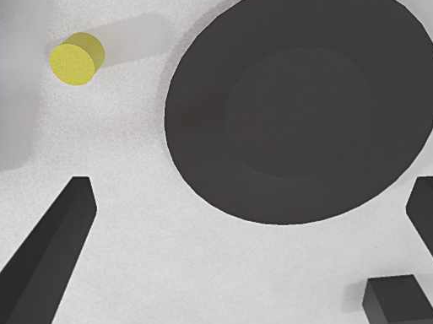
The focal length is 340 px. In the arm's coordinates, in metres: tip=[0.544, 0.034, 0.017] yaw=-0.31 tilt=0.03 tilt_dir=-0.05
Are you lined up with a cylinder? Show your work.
Cylinder: at (77, 58)
Spot straight below the gripper: (231, 70)
Gap right in the picture ~ -0.081 m
Gap up in the picture ~ 0.013 m
Picture right, in the arm's axes = (cos(yaw), sin(yaw)) = (cos(-0.31), sin(-0.31)) = (0.952, -0.305)
Picture up, in the arm's axes = (-sin(yaw), cos(yaw)) = (0.305, 0.952)
Move = gap right * picture right + gap up * picture up = -0.081 * (0.952, -0.305) + 0.013 * (0.305, 0.952) = (-0.073, 0.037) m
New position = tip + move = (0.544, 0.034) + (-0.073, 0.037) = (0.471, 0.071) m
Length of the move = sqrt((-0.073)**2 + 0.037**2) = 0.082 m
Lined up (within 0.02 m)? 0.082 >= 0.02, so no
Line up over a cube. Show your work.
Cube: at (398, 309)
Spot straight below the gripper: (231, 70)
Gap right in the picture ~ 0.142 m
Gap up in the picture ~ -0.205 m
Picture right, in the arm's axes = (cos(yaw), sin(yaw)) = (cos(-0.31), sin(-0.31)) = (0.952, -0.305)
Picture up, in the arm's axes = (-sin(yaw), cos(yaw)) = (0.305, 0.952)
Move = gap right * picture right + gap up * picture up = 0.142 * (0.952, -0.305) + (-0.205) * (0.305, 0.952) = (0.073, -0.238) m
New position = tip + move = (0.544, 0.034) + (0.073, -0.238) = (0.617, -0.204) m
Length of the move = sqrt(0.073**2 + (-0.238)**2) = 0.249 m
Lined up before the move (within 0.02 m)? 0.249 >= 0.02, so no
